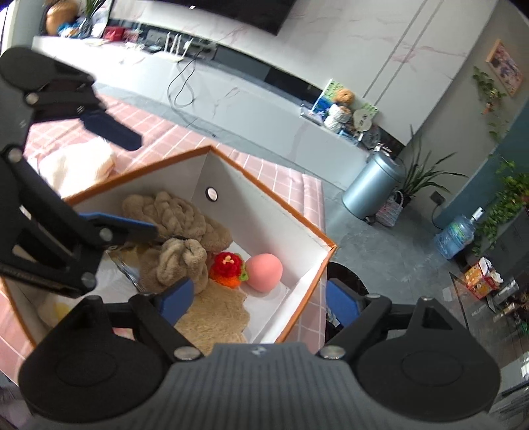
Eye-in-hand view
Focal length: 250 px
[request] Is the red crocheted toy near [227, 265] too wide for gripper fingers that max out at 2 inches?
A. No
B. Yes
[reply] A
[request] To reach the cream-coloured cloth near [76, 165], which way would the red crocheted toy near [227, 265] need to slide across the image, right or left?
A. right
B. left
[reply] B
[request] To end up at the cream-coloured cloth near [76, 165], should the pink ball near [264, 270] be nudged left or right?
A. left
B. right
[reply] A
